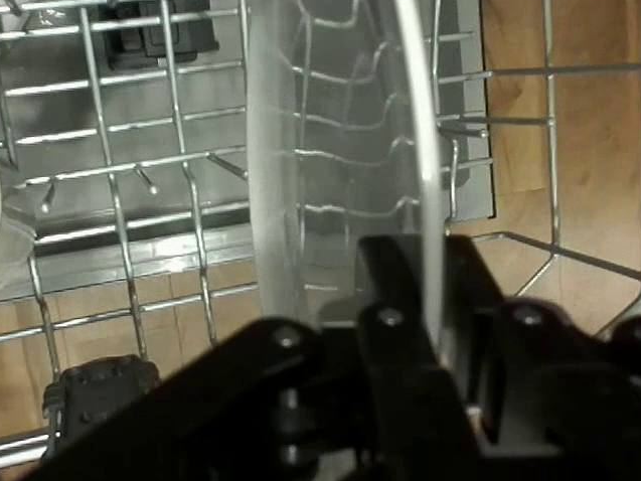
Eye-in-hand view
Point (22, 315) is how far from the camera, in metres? 0.975m
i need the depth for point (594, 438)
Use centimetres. 9.3cm
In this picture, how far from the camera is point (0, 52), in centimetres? 38.8cm
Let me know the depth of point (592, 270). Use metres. 1.245m
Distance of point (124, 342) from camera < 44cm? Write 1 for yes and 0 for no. 0
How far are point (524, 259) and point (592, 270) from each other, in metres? 0.133m
